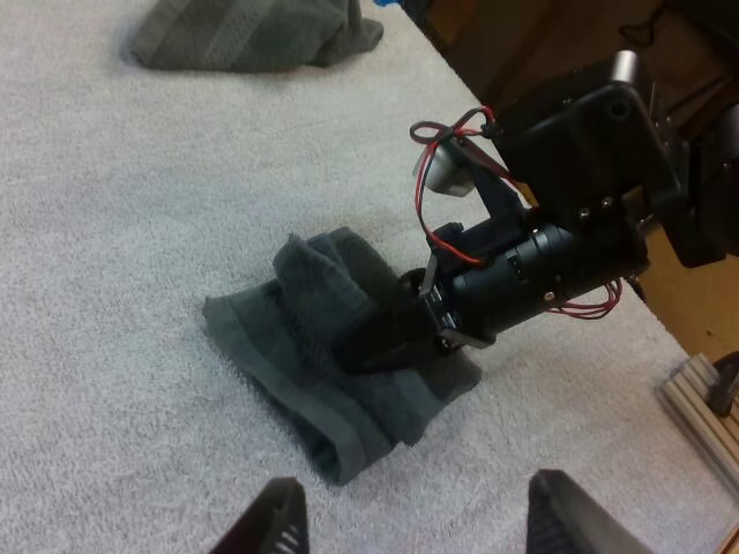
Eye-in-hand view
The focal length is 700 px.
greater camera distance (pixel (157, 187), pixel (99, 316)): pixel (157, 187)
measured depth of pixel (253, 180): 49.8 centimeters
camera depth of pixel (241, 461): 36.8 centimeters
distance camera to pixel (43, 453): 32.8 centimeters
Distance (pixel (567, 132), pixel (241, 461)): 22.9 centimeters
